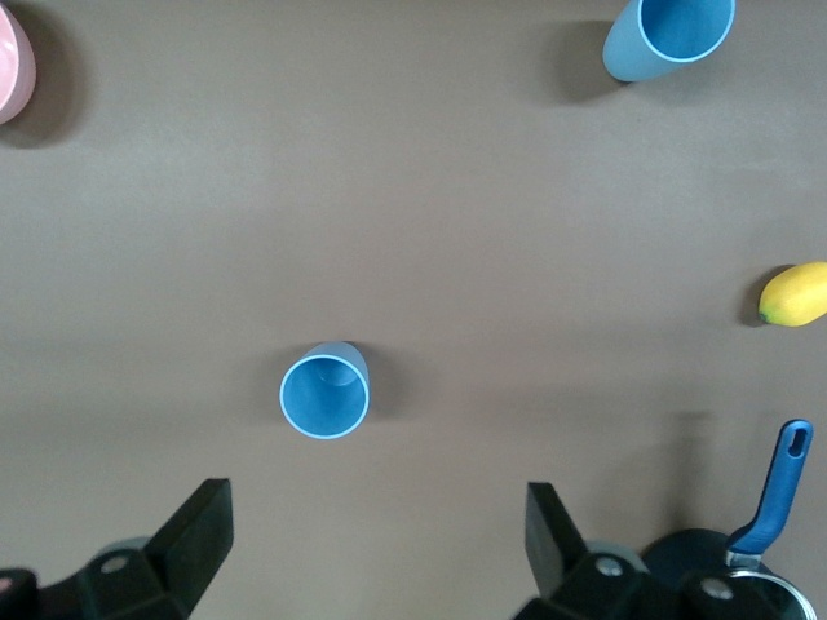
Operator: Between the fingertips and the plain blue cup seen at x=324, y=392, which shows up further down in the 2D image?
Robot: the fingertips
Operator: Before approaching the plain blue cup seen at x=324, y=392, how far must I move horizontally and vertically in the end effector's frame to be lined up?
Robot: left 8.2 cm, then down 6.5 cm
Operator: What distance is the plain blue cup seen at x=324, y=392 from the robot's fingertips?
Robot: 36.9 cm
